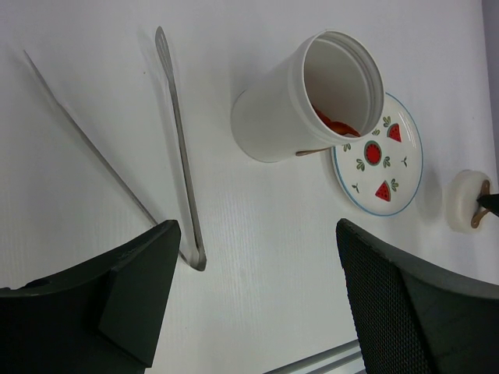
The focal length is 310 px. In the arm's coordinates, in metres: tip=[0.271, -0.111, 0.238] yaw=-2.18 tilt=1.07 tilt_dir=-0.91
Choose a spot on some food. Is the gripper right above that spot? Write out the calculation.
Food: at (340, 128)
Where the gripper would land: (165, 225)
Offset right in the image ~ 0.132 m
Offset up in the image ~ 0.092 m
Image right, in the arm's axes = (cos(yaw), sin(yaw)) = (cos(-2.18), sin(-2.18)) = (-0.572, -0.820)
Image up, in the arm's axes = (-sin(yaw), cos(yaw)) = (0.820, -0.572)
Move = offset right * image right + offset up * image up = 0.132 * (-0.572, -0.820) + 0.092 * (0.820, -0.572) = (0.000, -0.161) m
New position = tip + move = (0.271, -0.111) + (0.000, -0.161) = (0.271, -0.272) m
Distance to move = sqrt(0.000**2 + (-0.161)**2) = 0.161 m
Lined up (within 0.02 m)? 0.161 >= 0.02, so no
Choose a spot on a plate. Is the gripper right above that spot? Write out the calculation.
Plate: at (378, 169)
Where the gripper would land: (165, 225)
Offset right in the image ~ 0.339 m
Offset up in the image ~ 0.091 m
Image right, in the arm's axes = (cos(yaw), sin(yaw)) = (cos(-2.18), sin(-2.18)) = (-0.572, -0.820)
Image up, in the arm's axes = (-sin(yaw), cos(yaw)) = (0.820, -0.572)
Move = offset right * image right + offset up * image up = 0.339 * (-0.572, -0.820) + 0.091 * (0.820, -0.572) = (-0.119, -0.330) m
New position = tip + move = (0.271, -0.111) + (-0.119, -0.330) = (0.152, -0.441) m
Distance to move = sqrt((-0.119)**2 + (-0.330)**2) = 0.351 m
Lined up (within 0.02 m)? 0.351 >= 0.02, so no
